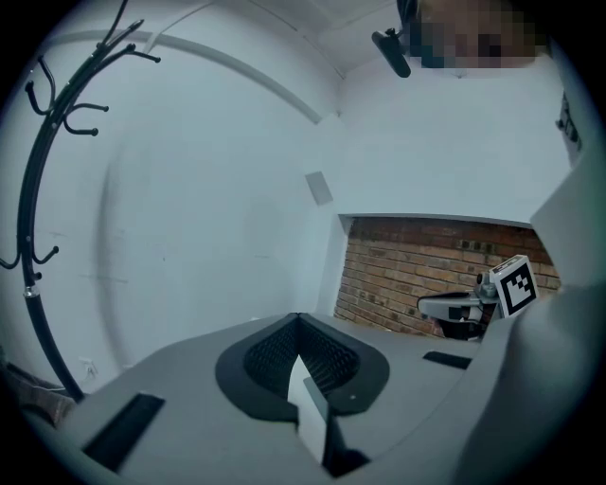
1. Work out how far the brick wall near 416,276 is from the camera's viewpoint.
66.1 cm
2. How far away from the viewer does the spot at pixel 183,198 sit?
50.7 cm
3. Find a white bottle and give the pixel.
white bottle not found
